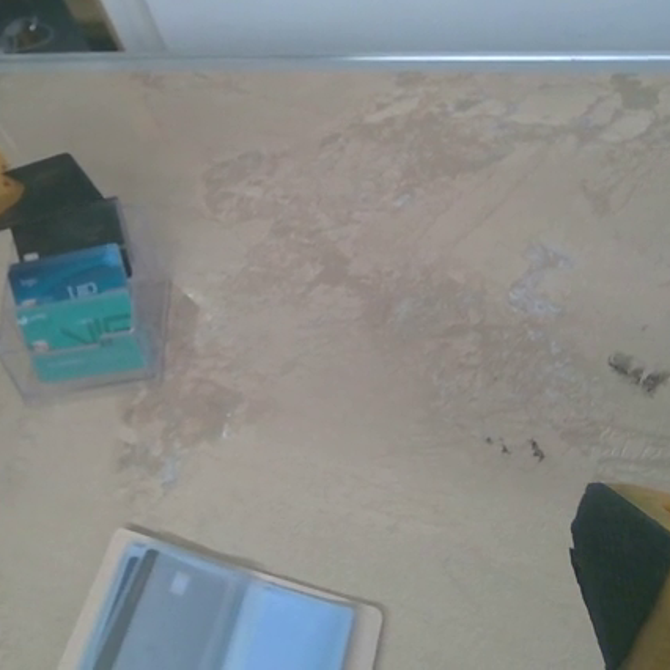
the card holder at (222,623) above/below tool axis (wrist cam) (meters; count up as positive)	-0.23
